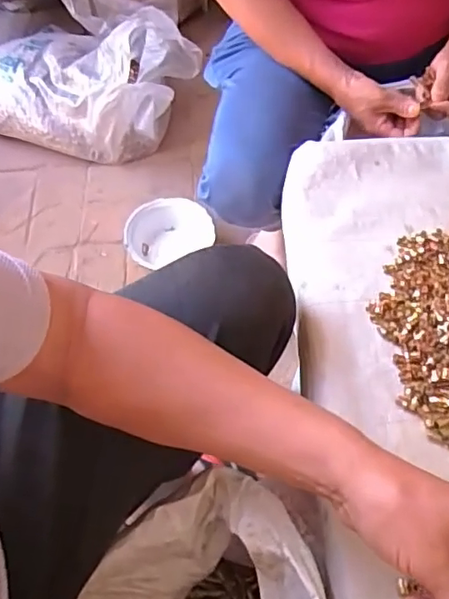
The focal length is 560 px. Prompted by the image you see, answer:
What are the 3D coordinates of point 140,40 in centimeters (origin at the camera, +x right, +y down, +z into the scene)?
(-20.1, -61.9, 128.5)

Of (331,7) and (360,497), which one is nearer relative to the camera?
(360,497)

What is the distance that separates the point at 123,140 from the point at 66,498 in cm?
87.4

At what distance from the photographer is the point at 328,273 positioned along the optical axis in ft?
1.972

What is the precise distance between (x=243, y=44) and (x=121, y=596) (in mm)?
717

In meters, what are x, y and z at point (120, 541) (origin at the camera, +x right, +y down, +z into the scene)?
(-0.093, 0.213, 0.506)

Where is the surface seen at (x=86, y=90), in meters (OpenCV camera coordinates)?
(-0.296, -0.448, 1.155)

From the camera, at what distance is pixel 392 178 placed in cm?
67.9

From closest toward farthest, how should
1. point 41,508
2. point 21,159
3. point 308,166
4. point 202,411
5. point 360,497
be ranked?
1. point 360,497
2. point 202,411
3. point 41,508
4. point 308,166
5. point 21,159

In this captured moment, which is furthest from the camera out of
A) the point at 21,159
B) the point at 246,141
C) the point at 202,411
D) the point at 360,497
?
the point at 21,159

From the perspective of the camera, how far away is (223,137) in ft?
2.427

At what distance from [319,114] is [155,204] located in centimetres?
43.2

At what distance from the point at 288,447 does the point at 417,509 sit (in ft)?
0.284

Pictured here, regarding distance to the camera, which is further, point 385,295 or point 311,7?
point 311,7

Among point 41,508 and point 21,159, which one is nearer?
point 41,508

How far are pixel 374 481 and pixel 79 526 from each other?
1.039ft

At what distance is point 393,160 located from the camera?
0.691m

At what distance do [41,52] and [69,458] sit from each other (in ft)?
3.315

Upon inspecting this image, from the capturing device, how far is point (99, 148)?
118.7cm

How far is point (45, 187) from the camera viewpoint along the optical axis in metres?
1.217

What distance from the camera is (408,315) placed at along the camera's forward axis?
56.5 cm

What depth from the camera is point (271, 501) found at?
50.1cm

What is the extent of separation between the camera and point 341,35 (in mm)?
774
